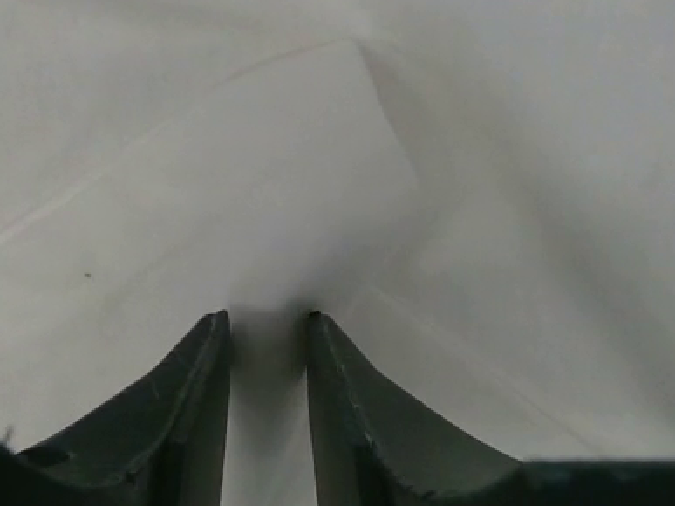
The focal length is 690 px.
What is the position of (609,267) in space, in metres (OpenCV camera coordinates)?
(0.061, 0.003, 0.162)

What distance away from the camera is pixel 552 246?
16.2cm

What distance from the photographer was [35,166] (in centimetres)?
16.7

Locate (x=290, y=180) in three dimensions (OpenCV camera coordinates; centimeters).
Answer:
(-1.1, -1.7, 16.3)

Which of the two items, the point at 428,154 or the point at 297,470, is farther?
the point at 297,470

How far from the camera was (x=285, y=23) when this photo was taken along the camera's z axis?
15.5cm

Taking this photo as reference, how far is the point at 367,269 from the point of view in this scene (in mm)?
166

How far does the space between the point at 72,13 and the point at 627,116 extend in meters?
0.129

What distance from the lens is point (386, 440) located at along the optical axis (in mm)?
82

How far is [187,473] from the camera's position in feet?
0.280

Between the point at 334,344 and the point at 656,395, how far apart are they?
8.8 centimetres

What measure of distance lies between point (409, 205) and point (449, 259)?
0.016 metres

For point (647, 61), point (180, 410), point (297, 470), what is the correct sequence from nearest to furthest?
point (180, 410) → point (647, 61) → point (297, 470)

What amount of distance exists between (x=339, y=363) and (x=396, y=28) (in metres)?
0.080

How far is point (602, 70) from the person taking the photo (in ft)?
0.500

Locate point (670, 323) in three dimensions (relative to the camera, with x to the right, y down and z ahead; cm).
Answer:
(7.6, 1.6, 16.3)

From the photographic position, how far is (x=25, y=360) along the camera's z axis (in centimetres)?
17.9

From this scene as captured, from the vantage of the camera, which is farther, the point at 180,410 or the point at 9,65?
the point at 9,65

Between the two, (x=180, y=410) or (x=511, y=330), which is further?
(x=511, y=330)

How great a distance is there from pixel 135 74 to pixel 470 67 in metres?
0.078

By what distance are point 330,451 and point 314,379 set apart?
0.120 feet

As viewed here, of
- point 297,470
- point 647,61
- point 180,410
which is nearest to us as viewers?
point 180,410

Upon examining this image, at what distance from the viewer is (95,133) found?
0.164 m
